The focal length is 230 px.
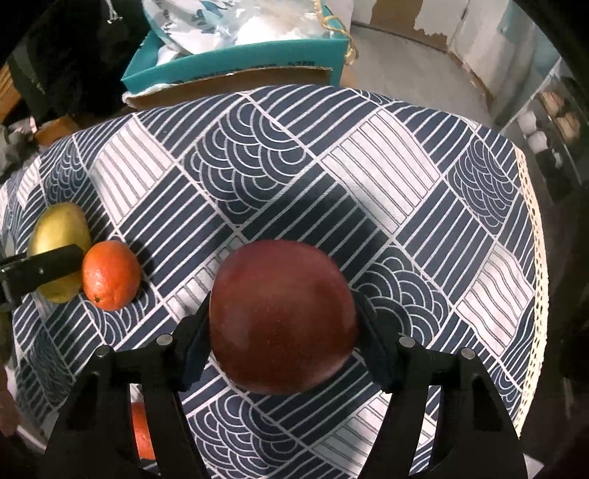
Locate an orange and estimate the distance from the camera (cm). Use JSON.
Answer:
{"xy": [110, 275], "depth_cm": 10.7}

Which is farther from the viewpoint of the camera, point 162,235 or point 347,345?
point 162,235

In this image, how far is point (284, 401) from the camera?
0.390ft

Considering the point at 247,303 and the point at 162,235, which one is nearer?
the point at 247,303

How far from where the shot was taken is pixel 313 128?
0.480 feet

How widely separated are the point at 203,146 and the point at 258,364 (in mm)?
145

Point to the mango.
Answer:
[59, 240]

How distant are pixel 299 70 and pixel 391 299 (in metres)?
0.321

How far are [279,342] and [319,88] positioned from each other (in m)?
0.173

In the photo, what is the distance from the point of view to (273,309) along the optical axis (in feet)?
0.229

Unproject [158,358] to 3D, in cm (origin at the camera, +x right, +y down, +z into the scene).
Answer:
(-4.3, 4.1, 6.1)

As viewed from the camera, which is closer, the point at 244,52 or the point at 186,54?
the point at 244,52

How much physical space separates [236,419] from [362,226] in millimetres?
157

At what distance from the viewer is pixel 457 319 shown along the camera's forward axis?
0.400 ft

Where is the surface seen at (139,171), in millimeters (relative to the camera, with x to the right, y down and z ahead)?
(-117, -54, 150)

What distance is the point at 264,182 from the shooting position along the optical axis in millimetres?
149

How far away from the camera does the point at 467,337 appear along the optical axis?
116 mm

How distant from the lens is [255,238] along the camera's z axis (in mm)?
145

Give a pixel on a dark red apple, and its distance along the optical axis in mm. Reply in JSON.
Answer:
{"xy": [281, 316], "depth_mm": 70}

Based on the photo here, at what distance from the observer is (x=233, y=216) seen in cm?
14.7
